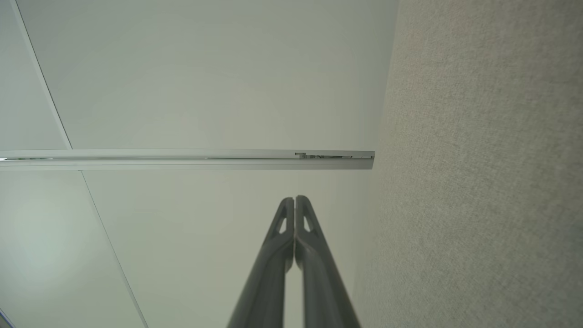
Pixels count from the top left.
The range from the camera to pixel (335, 235) is 84.5cm.
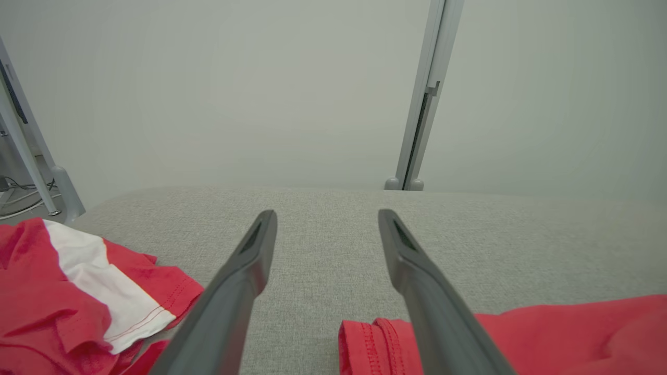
The range from the camera to pixel (571, 161) is 72.6cm.
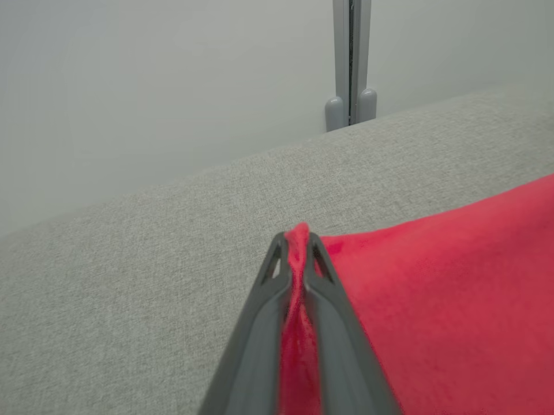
The range from the camera to pixel (98, 187) is 59.5cm.
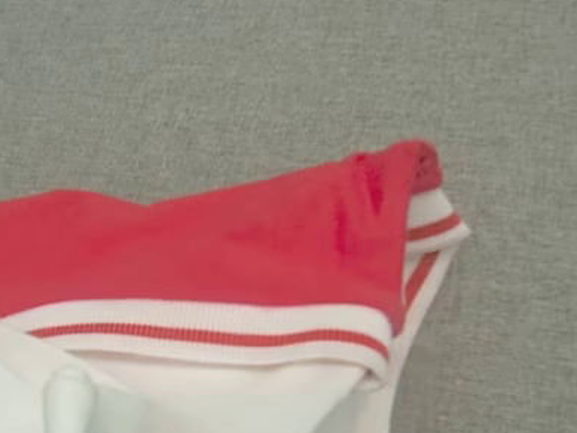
The range from the camera to pixel (567, 107) is 25.8cm.
